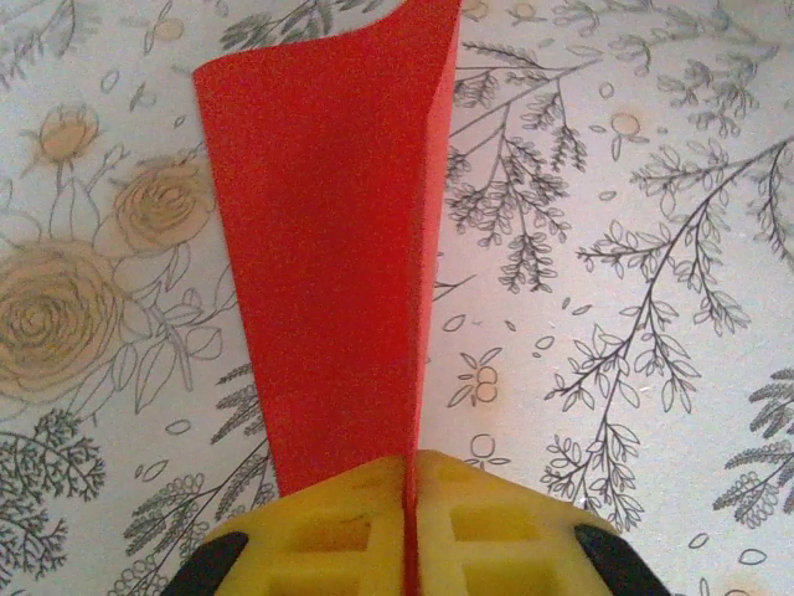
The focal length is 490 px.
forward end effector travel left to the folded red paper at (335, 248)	0.049 metres.
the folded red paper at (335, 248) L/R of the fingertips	Left.
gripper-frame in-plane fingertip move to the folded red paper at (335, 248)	Left 0.019 metres / up 0.029 metres.
